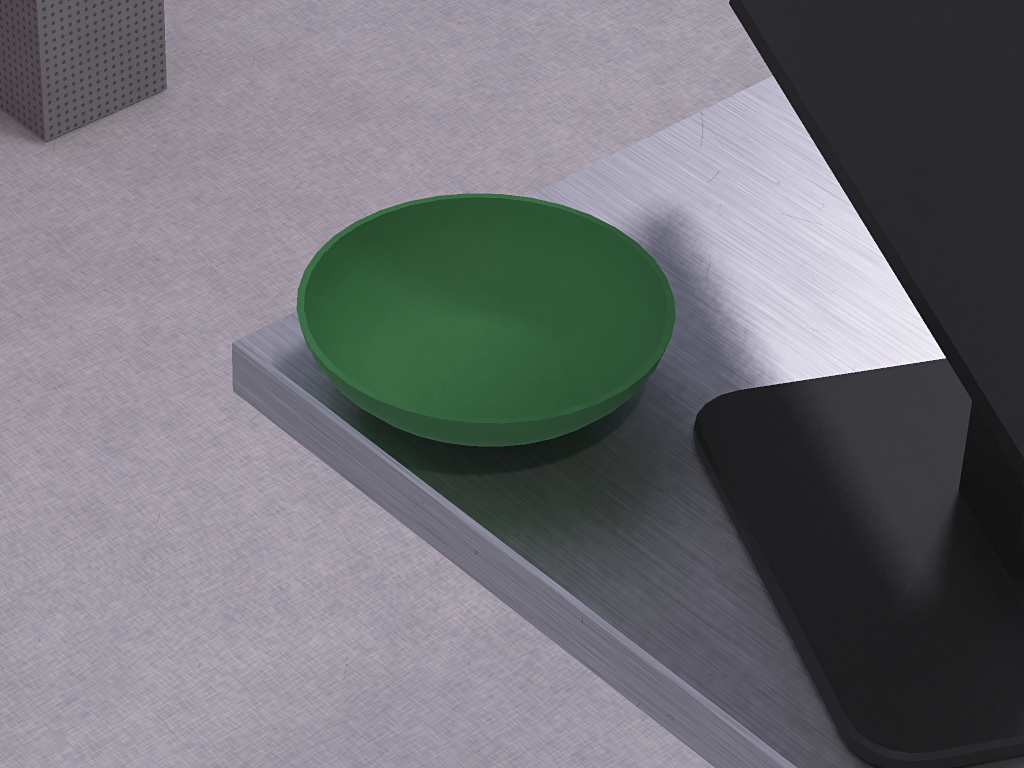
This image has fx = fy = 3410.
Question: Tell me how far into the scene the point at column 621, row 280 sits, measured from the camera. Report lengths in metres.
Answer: 1.43 m

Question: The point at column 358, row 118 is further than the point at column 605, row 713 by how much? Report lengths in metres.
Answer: 0.56 m

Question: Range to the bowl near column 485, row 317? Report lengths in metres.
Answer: 1.44 m

